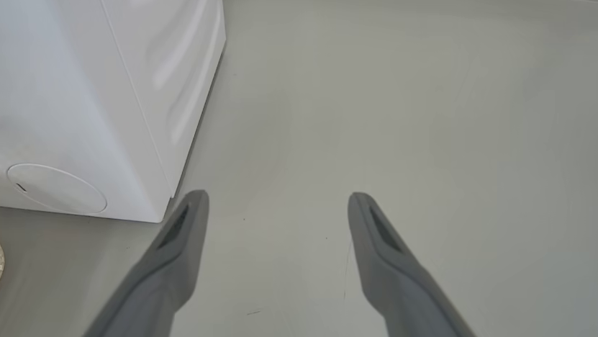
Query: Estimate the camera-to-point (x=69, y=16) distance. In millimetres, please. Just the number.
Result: 205
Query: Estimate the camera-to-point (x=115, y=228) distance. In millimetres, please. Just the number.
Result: 427
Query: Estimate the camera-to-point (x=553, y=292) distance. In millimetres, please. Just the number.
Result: 410
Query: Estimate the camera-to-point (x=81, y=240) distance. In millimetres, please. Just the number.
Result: 417
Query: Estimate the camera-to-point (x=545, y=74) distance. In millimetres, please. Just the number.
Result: 646
